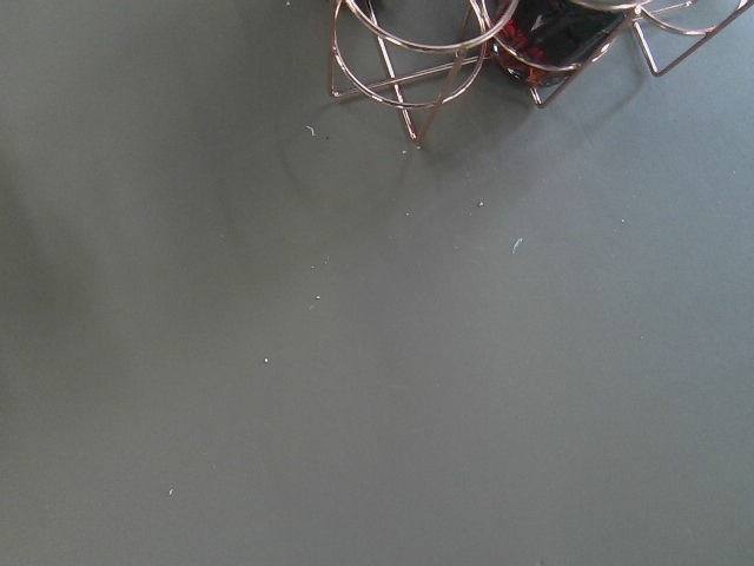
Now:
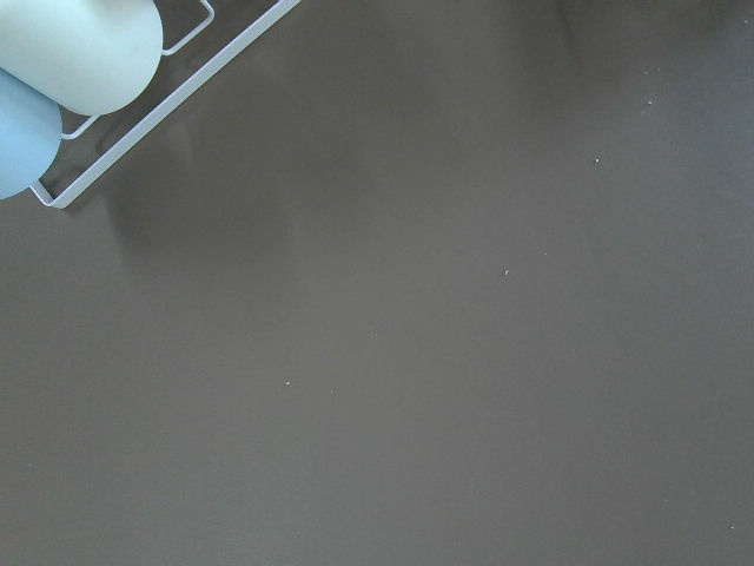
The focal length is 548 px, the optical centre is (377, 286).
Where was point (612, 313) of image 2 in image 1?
[289, 528]
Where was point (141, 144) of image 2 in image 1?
out of view
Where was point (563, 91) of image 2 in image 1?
[229, 288]
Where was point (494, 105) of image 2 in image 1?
[154, 305]
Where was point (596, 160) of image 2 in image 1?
[266, 361]
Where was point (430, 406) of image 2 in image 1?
out of view
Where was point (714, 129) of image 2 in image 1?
[384, 322]
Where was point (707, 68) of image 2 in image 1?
[373, 262]
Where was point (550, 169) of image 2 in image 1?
[218, 372]
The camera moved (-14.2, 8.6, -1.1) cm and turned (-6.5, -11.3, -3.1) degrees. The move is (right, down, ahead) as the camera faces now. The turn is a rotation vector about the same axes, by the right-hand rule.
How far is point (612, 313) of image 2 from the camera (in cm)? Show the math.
Match in image 1: (289, 528)
Lens distortion: small
Corrected for the turn = (289, 528) rotated by (6.5, 11.3, 3.1) degrees = (389, 452)
Disparity in x = 389 − 612 = -223 px
Pixels from centre = 389 − 377 = 12 px
Depth = (focal length × move right − pixels from centre × move ahead) ÷ disparity = (548 × (-14.2) − 12 × (-1.1)) ÷ (-223) = (-7781.6 − (-13.2)) ÷ (-223) = -7768.4 ÷ (-223) = 34.8 cm
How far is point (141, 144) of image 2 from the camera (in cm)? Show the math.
Match in image 1: out of view, so can't triangulate
Depth ≈ 37.8 cm
